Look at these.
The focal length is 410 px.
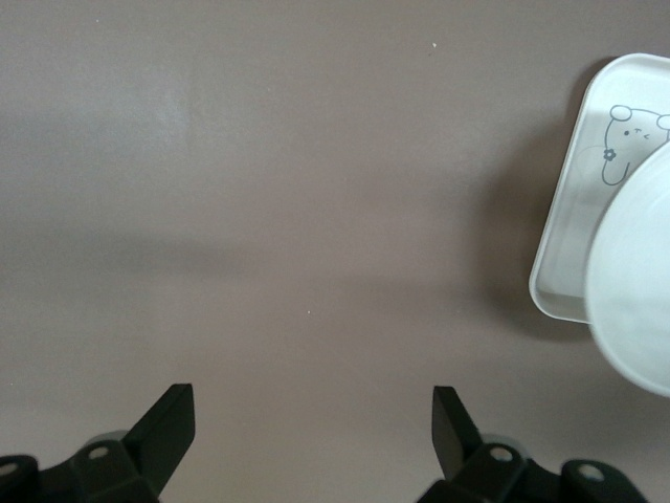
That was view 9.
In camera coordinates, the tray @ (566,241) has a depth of 355 mm.
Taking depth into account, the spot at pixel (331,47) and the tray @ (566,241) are 259 mm apart.
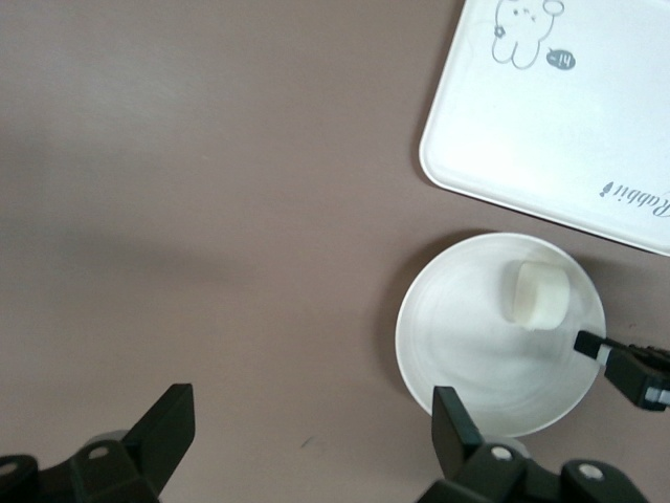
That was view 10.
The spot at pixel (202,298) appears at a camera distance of 402 mm.
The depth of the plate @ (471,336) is 424 mm.
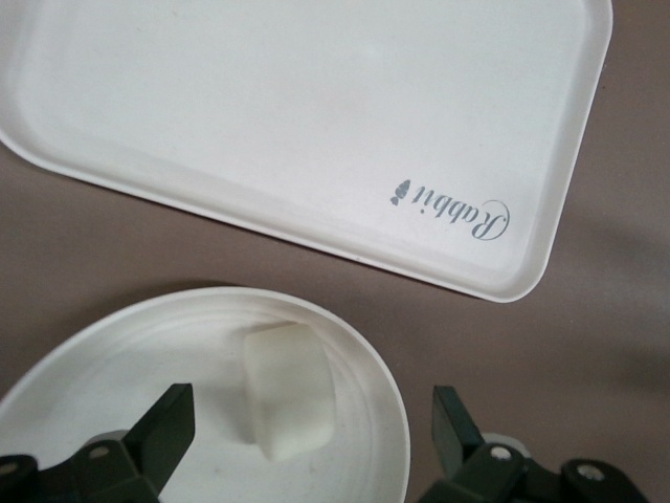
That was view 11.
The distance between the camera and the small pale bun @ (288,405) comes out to 180 mm.
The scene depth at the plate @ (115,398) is 187 mm.
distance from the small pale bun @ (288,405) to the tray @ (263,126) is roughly 132 mm
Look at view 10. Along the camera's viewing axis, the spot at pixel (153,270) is 394 mm out.
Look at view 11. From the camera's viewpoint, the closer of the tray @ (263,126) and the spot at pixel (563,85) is the tray @ (263,126).
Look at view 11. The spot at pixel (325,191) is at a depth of 214 mm.
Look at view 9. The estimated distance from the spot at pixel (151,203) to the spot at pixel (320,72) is 178 mm.
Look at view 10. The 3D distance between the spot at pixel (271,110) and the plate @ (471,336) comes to 300 mm.
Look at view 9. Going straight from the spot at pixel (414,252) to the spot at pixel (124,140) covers 260 mm.
